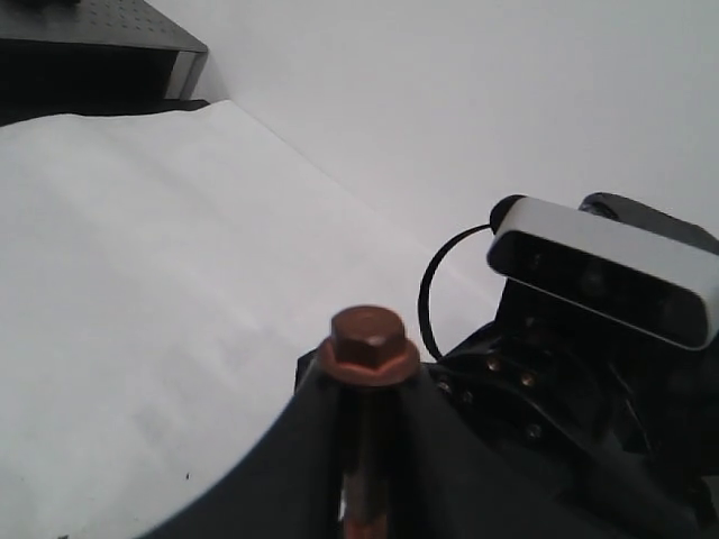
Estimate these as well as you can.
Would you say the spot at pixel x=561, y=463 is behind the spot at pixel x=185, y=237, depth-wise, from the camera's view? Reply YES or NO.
NO
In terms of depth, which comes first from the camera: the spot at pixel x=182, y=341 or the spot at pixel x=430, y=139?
the spot at pixel x=182, y=341
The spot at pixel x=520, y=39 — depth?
approx. 639 mm
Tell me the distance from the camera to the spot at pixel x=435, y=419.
approx. 88 mm
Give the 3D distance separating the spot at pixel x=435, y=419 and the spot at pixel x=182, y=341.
approx. 349 mm
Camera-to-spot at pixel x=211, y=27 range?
approx. 794 mm
